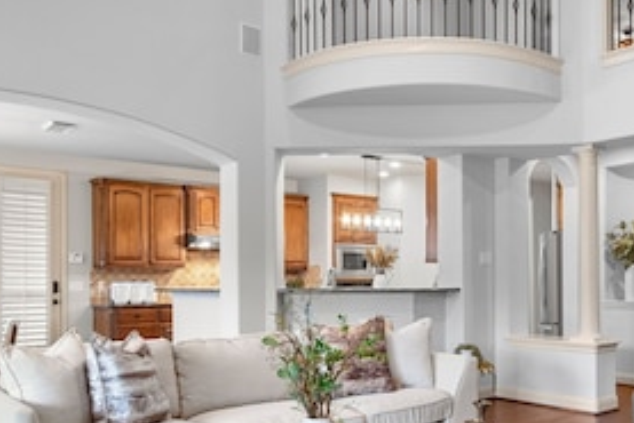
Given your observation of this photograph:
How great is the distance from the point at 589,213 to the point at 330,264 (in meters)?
5.26

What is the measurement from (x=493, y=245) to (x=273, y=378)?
365cm

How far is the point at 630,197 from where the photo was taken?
7770 mm

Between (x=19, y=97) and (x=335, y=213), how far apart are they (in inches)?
244

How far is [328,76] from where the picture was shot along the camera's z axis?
19.0 feet

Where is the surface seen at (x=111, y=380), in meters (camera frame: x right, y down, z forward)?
(-0.95, 0.81, 3.42)

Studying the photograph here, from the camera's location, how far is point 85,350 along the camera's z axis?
3.59 meters

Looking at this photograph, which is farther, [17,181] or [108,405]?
[17,181]

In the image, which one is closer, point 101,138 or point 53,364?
point 53,364

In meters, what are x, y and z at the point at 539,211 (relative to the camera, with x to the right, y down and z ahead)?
(3.26, 0.01, 10.09)

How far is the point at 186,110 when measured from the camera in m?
5.74

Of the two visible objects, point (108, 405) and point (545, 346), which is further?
point (545, 346)

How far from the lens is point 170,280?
928cm

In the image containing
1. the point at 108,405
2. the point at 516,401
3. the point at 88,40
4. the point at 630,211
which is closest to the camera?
the point at 108,405

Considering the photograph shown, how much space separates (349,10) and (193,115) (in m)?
2.67

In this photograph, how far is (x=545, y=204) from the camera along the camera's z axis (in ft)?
33.6

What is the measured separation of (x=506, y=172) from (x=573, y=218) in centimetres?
116

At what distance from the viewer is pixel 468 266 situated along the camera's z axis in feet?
22.5

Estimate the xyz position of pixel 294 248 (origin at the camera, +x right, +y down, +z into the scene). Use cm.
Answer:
(-30, 56, 1043)

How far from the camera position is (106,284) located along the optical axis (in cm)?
918

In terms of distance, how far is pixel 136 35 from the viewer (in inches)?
217

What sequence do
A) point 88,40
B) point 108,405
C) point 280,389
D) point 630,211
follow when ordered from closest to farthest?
1. point 108,405
2. point 280,389
3. point 88,40
4. point 630,211

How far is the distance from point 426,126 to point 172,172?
4601mm
